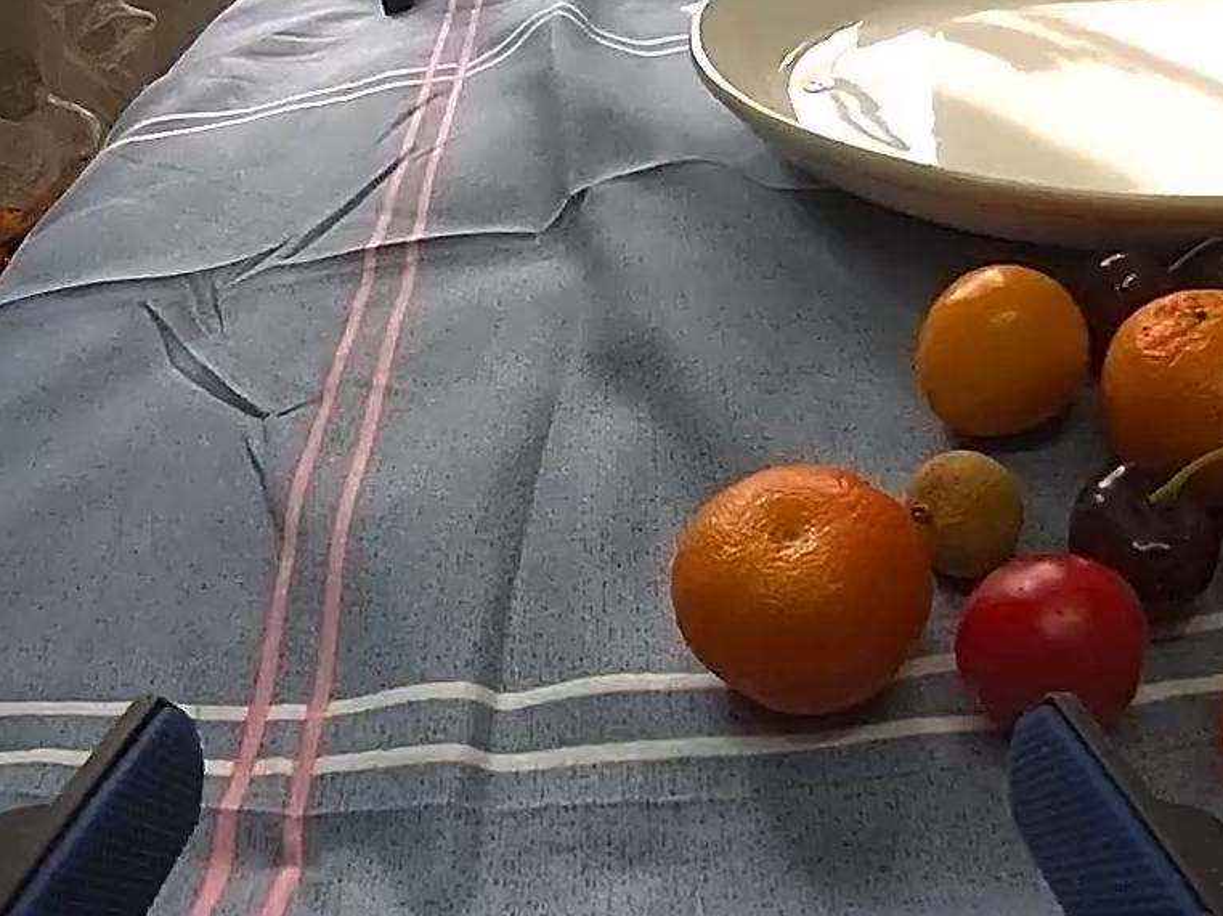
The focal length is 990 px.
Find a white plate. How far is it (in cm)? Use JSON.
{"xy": [1029, 77], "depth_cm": 31.2}
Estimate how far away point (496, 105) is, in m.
0.367
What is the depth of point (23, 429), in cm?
26.9
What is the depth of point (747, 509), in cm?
16.2
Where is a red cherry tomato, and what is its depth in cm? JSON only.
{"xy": [1056, 621], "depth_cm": 14.2}
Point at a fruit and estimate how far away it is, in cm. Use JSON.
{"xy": [796, 578], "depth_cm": 15.1}
